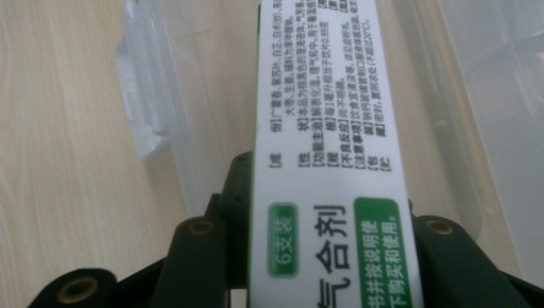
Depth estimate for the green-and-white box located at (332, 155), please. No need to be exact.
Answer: about 71 mm
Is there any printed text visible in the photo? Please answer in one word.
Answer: Yes
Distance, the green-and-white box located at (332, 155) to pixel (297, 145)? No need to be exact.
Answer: about 8 mm
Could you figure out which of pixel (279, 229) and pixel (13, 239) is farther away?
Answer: pixel (13, 239)
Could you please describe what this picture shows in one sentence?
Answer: A black gripper is around a white and green box printed with Chinese text, with clear plastic containers on a light wood-grain surface behind it.
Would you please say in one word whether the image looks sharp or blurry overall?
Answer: Blurry
